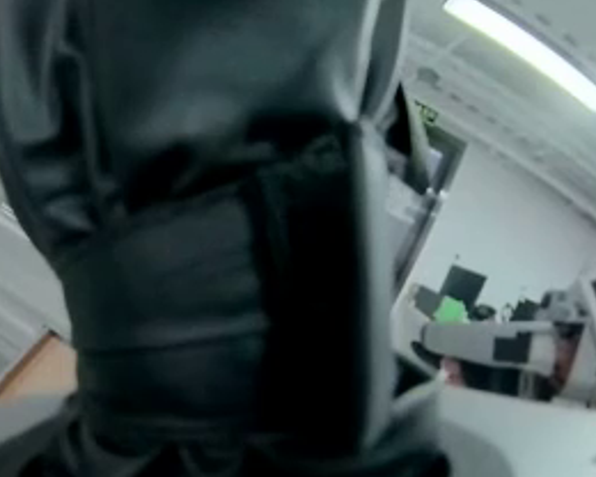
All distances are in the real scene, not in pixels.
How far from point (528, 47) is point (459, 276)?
2401 mm

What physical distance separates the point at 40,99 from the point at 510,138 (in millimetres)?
4530

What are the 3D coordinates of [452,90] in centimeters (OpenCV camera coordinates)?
(166.8, -150.1, 340.9)

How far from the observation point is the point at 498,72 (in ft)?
8.498

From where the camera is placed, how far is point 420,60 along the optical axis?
278.9 centimetres

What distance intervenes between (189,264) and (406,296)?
423.9 centimetres

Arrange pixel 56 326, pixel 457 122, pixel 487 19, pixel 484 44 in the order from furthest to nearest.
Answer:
pixel 457 122 > pixel 484 44 > pixel 487 19 > pixel 56 326

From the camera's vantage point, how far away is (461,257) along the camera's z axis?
161.09 inches

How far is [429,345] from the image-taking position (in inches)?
11.34

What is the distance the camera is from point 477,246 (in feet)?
13.447

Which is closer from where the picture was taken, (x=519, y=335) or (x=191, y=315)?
(x=191, y=315)

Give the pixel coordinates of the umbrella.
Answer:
(186, 81)

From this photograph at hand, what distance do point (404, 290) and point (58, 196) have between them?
4.251 meters

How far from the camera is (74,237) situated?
7.0cm

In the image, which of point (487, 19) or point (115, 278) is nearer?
point (115, 278)

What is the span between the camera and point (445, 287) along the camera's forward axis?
3.610 metres

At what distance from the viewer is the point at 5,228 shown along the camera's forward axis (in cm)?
81.0

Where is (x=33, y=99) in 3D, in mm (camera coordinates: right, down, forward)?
(-59, -31, 59)
